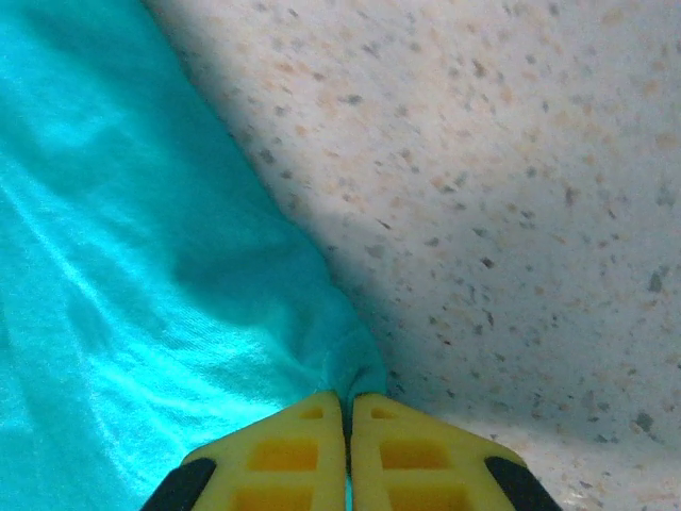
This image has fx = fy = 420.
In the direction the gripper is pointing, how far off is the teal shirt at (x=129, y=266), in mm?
37 millimeters
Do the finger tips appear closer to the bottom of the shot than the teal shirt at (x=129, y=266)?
yes
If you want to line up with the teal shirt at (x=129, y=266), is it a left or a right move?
left
